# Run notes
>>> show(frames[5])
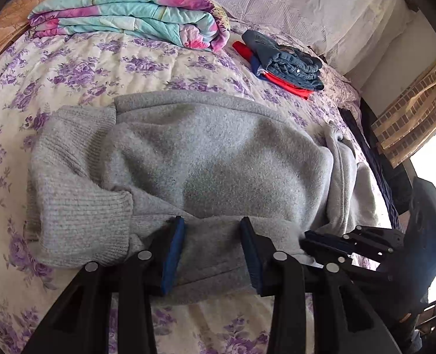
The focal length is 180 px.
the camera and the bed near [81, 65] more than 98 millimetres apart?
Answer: Yes.
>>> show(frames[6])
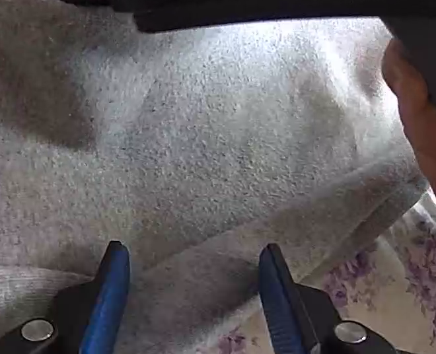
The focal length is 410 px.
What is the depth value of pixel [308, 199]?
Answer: I'd estimate 176 millimetres.
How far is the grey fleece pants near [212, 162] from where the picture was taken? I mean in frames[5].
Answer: Looks like 128 millimetres.
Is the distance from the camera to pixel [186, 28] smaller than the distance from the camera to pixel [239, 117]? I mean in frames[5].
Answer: No.
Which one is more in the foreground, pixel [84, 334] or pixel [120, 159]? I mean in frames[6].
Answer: Pixel [84, 334] is closer.
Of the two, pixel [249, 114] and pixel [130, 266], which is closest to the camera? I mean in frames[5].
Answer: Pixel [130, 266] is nearer.
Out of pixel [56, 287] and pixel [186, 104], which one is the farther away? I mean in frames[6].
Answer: Pixel [186, 104] is the farther one.
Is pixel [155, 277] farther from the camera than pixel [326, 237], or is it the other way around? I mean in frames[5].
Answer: My answer is pixel [326, 237].
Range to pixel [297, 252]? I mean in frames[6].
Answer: The depth is 152 millimetres.
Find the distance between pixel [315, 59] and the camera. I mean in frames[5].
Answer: It's 394 millimetres away.
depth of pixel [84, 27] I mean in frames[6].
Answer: Roughly 118 millimetres from the viewpoint.
